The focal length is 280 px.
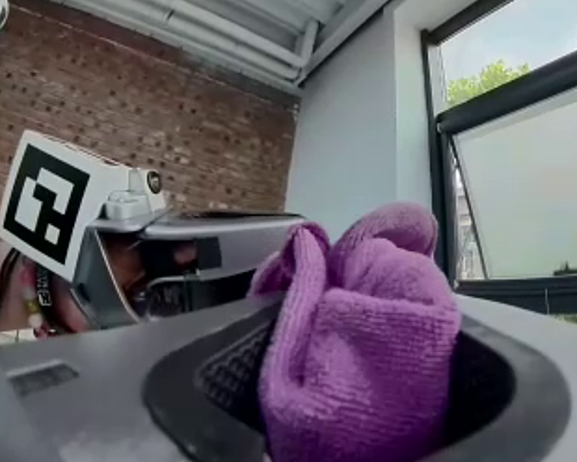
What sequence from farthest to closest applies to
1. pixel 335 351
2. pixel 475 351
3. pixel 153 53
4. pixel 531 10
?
pixel 153 53 → pixel 531 10 → pixel 335 351 → pixel 475 351

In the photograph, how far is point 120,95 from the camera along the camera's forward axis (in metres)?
1.580

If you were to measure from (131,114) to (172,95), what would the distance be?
0.287 m

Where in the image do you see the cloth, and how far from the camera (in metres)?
(354, 379), 0.086 metres

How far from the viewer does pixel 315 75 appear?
1.927 m

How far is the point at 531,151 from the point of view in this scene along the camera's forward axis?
84.4 cm

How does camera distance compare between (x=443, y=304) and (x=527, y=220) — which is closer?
(x=443, y=304)

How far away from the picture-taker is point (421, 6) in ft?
3.465

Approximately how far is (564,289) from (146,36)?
2606 mm

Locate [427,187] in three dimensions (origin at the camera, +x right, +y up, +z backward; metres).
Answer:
(0.602, 0.171, -1.125)

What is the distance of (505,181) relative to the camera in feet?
3.212

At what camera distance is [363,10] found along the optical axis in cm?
126.2

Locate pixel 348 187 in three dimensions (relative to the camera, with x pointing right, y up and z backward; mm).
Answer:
(290, 206, -1344)

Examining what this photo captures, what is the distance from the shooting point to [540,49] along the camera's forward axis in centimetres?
69.6

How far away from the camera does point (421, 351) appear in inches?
3.14

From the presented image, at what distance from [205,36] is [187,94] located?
402 mm

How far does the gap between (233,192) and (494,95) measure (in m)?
1.609

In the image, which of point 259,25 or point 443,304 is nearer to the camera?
point 443,304
